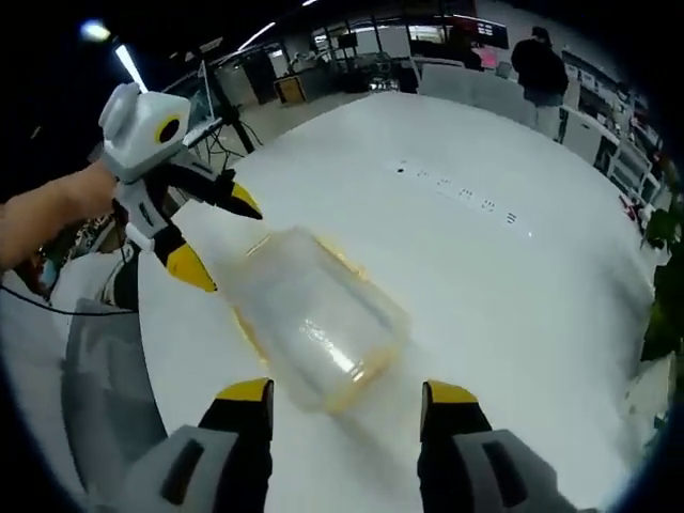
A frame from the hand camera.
What's the range from the camera to pixel 534,248? Use centimeters.
~23.5cm
Which of pixel 419,227 and pixel 302,461 is the camera farther from?
pixel 419,227
From the camera's point of view, how much farther is pixel 280,356 than pixel 415,442? Use centimeters.
~7.7cm
Is pixel 479,235 or pixel 297,201 the nearer one?
pixel 479,235
Not the pixel distance, the real one: how far is pixel 419,227 from pixel 415,442? Use centimeters.
~26.5cm
